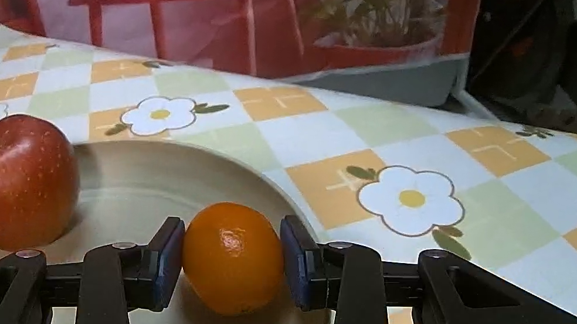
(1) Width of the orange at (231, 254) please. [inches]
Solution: 1.2 inches
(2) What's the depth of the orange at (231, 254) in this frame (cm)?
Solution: 12.5 centimetres
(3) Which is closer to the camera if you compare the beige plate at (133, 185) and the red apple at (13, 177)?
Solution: The red apple
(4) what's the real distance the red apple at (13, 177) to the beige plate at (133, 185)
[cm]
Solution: 6.9 centimetres
